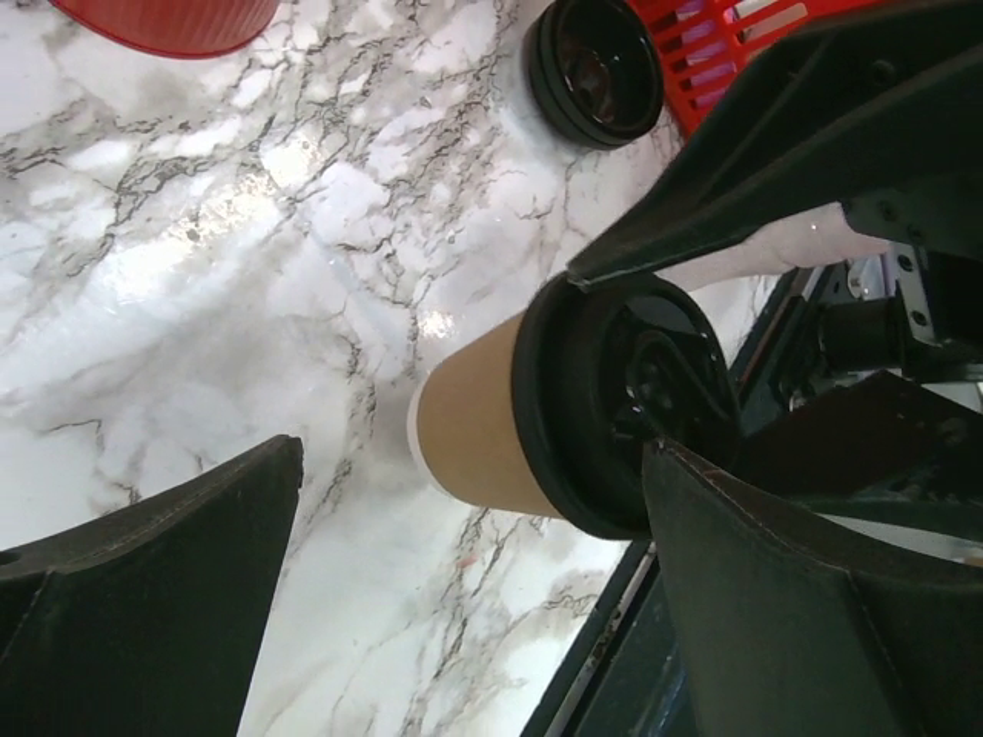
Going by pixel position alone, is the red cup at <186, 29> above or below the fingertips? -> Above
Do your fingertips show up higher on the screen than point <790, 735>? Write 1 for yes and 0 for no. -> 1
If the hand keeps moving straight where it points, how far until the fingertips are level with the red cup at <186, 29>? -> Around 15.8 centimetres
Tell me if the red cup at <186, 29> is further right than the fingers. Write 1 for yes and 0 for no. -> 0
